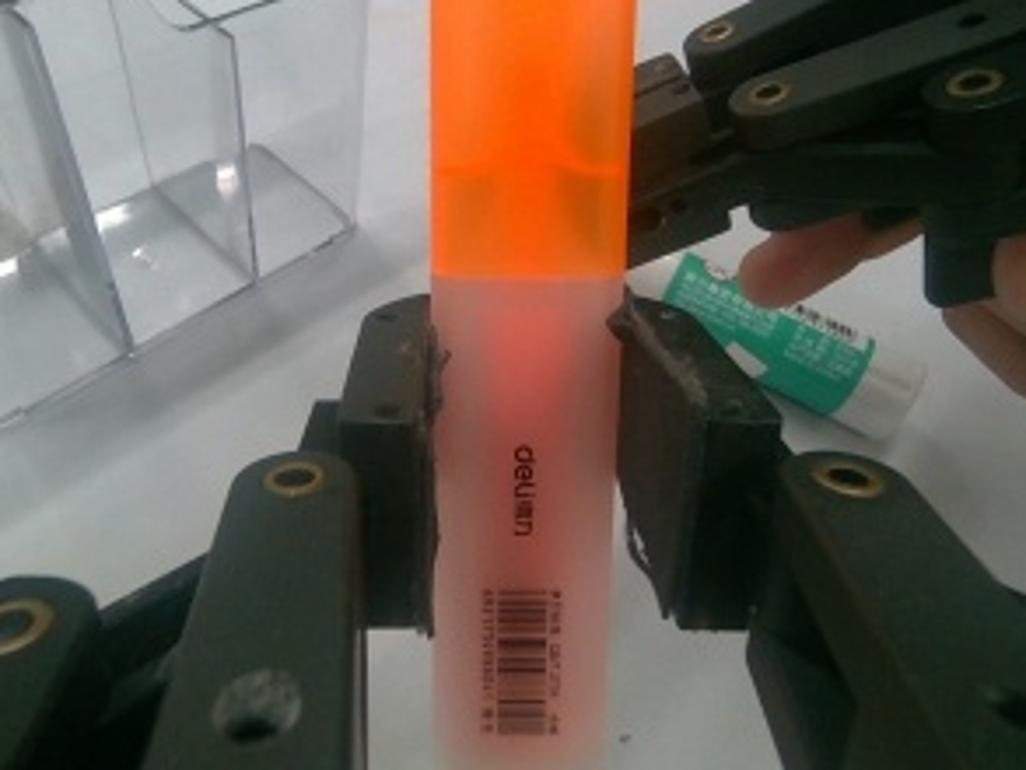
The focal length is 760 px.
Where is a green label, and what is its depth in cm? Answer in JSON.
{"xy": [793, 348], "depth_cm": 20.7}
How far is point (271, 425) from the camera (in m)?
0.197
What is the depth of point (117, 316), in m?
0.192
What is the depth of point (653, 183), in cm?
12.3
